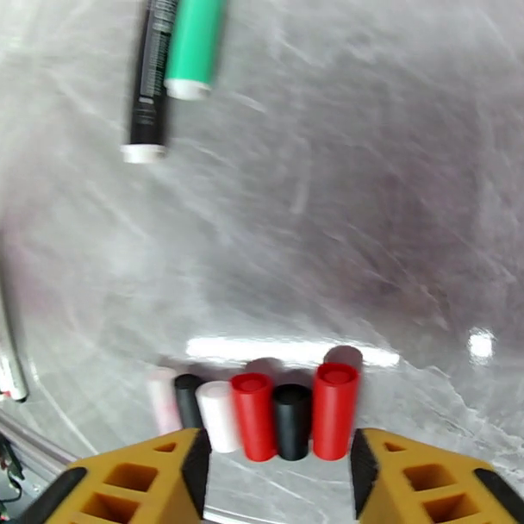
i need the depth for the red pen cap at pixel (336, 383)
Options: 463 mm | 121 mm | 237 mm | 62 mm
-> 121 mm
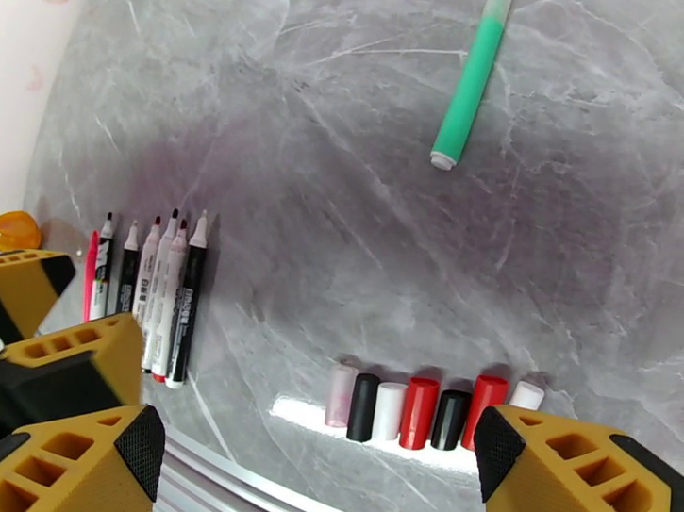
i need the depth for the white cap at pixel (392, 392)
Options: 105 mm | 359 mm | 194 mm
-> 194 mm
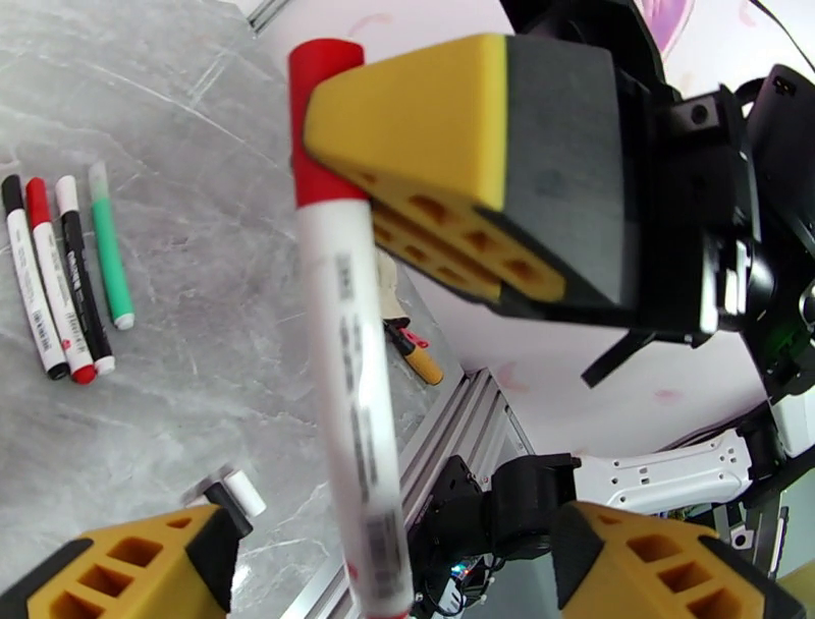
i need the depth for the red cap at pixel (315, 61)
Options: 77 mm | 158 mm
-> 77 mm
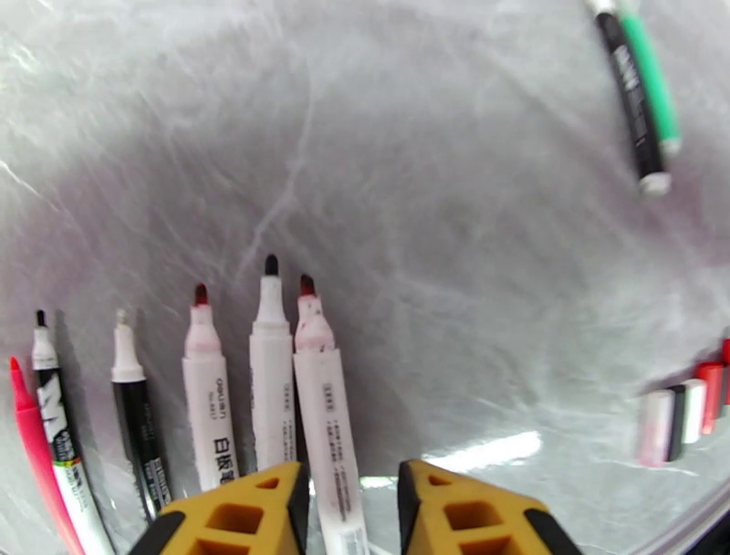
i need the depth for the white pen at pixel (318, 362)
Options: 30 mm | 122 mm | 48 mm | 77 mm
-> 122 mm
